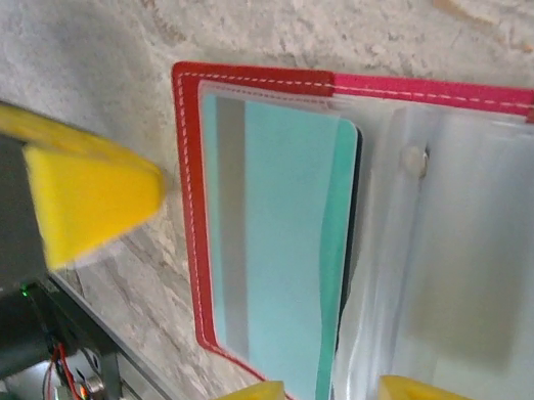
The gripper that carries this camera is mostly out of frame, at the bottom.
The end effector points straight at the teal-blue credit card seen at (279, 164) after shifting 0.014 m left and 0.046 m up.
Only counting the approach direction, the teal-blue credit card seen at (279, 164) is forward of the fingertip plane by 0.036 m.
